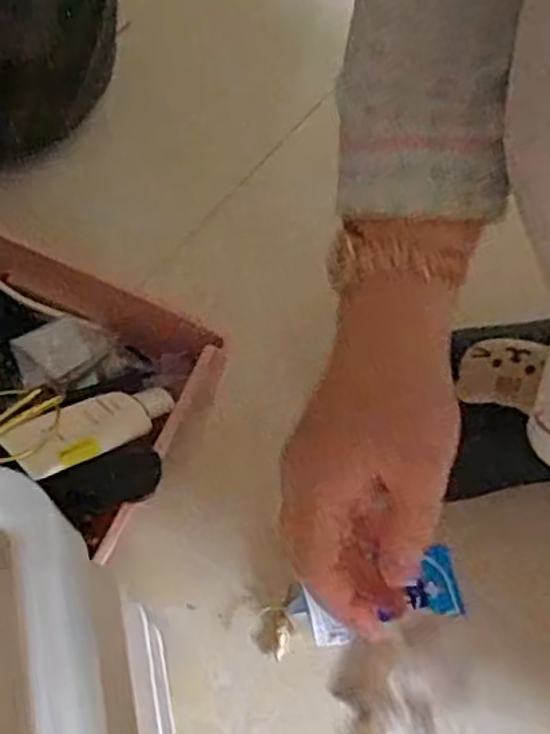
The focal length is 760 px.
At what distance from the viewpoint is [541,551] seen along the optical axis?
21.59 inches

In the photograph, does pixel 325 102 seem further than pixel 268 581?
Yes

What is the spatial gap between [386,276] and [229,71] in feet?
1.533

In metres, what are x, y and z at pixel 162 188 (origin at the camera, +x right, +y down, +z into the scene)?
(-0.100, -0.154, 0.654)

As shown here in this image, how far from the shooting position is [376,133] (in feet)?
1.149

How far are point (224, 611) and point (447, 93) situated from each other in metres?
0.316

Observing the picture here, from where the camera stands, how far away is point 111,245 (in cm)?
61.0

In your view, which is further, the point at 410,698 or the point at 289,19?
the point at 289,19

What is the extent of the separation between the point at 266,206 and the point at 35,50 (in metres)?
0.230

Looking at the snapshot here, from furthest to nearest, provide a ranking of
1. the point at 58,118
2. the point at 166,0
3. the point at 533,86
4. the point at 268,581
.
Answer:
the point at 166,0 > the point at 58,118 > the point at 268,581 > the point at 533,86

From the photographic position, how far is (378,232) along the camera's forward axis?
353 mm

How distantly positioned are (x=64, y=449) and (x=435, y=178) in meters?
0.237

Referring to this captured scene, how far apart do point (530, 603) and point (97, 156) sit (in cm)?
47.7

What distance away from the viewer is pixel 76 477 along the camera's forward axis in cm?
42.3

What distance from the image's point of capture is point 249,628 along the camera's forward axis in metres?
0.473

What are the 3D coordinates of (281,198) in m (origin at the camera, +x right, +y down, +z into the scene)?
(0.001, -0.146, 0.680)

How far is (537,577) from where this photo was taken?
1.768ft

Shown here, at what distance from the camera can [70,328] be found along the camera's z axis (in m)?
0.502

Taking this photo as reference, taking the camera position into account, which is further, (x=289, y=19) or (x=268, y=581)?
(x=289, y=19)

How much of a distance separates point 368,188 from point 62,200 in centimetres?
34.6

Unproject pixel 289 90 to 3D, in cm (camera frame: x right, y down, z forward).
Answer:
(0.8, -25.9, 73.5)

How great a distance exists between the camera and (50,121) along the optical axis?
61.3 centimetres

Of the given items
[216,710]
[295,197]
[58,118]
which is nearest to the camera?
[216,710]
